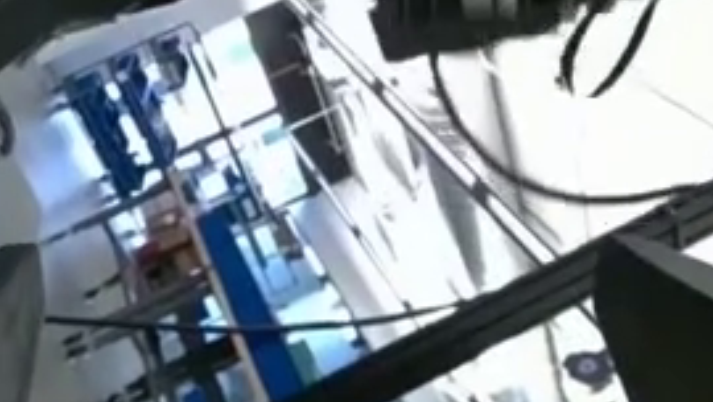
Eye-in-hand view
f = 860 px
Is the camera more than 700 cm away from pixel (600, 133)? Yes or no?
no
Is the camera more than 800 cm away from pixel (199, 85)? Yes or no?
no
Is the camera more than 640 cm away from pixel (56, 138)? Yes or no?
no
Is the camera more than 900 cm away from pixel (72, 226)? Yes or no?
no
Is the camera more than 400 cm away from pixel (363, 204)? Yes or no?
yes
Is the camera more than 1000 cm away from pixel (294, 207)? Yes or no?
no
